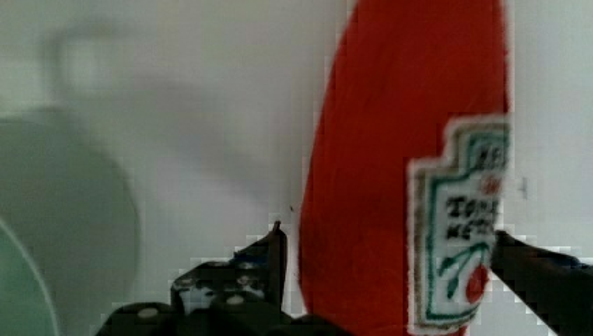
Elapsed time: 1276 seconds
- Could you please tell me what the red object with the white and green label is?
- It looks like a ketchup bottle.
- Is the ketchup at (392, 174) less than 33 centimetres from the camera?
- Yes.
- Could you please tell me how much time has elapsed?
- The elapsed time is 1276 seconds.
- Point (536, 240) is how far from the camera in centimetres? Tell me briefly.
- Approximately 19.6 centimetres.
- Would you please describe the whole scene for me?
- A red bottle with a white and green label lies or stands against a pale background, with black gripper fingers on either side of its lower part. A pale, rounded object is partly visible at the left edge, and there are soft shadows on the surface.
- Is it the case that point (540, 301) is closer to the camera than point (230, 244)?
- Yes.
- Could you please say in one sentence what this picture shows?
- A black gripper is positioned around a red ketchup bottle with a white and green label, on a pale surface.
